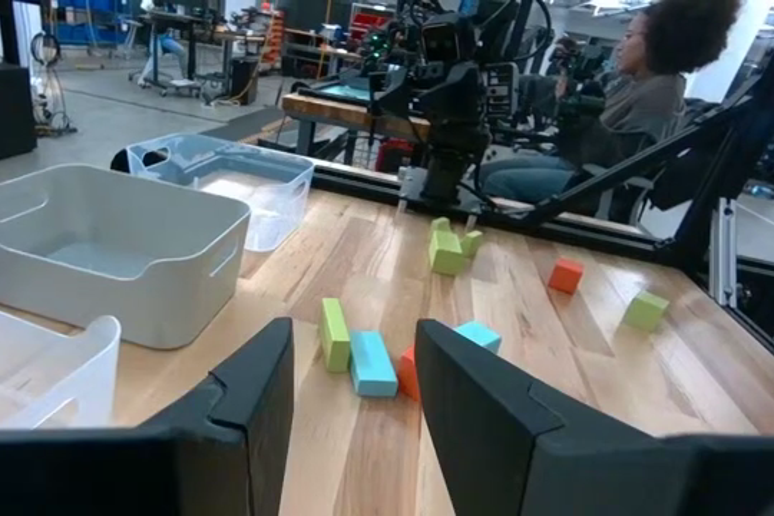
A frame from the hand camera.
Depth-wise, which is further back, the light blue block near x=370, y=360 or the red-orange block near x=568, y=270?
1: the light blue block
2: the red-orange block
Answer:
2: the red-orange block
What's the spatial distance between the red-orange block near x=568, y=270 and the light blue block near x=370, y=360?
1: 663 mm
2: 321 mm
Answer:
2: 321 mm
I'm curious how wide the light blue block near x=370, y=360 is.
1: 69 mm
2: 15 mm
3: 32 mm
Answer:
3: 32 mm
